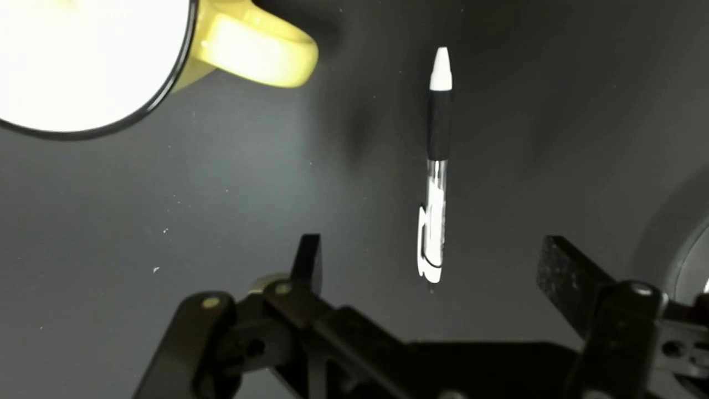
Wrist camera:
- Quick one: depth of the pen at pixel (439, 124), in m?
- approximately 0.202 m
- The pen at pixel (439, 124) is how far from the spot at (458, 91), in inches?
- approximately 0.8 in
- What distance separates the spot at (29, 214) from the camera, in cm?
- approximately 23.2 cm
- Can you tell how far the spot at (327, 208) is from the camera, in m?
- approximately 0.230 m
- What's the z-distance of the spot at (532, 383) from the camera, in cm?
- approximately 8.3 cm
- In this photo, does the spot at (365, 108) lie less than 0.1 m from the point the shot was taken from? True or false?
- false
